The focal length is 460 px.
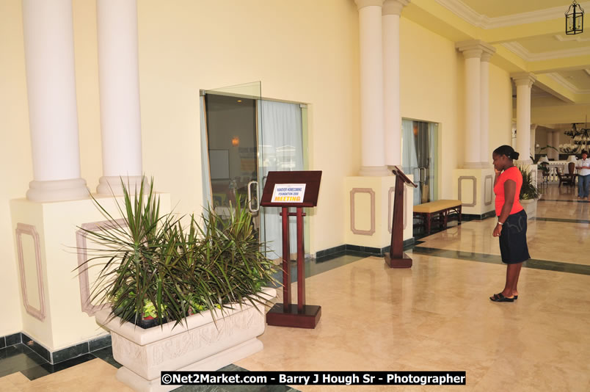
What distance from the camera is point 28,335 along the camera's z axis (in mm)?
3725

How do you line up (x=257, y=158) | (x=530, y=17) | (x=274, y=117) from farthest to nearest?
(x=530, y=17)
(x=274, y=117)
(x=257, y=158)

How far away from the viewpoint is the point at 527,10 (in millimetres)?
9883

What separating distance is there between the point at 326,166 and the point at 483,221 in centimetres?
521

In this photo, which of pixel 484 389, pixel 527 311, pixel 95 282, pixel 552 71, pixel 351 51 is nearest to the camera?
pixel 484 389

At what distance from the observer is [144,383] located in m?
2.93

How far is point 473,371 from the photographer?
3.12 meters

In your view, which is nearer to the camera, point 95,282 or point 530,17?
point 95,282

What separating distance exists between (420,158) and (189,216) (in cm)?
632

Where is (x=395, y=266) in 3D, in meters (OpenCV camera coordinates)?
(1.32, 0.92, 6.07)

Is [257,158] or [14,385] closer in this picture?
[14,385]

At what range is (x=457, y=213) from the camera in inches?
412

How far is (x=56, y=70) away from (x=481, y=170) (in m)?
9.45

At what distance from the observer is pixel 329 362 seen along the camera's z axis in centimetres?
329

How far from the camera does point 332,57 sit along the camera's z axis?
7.05m

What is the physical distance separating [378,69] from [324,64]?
852 mm

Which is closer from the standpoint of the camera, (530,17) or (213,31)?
(213,31)

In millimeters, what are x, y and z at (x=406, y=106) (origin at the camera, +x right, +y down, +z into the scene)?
(2127, -1695, 8742)

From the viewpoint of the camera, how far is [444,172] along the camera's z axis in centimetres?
1062

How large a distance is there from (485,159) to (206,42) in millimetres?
8691

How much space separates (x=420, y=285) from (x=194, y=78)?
341 centimetres

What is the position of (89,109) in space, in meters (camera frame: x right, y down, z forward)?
(-1.84, -0.77, 4.12)

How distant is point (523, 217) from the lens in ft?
14.5
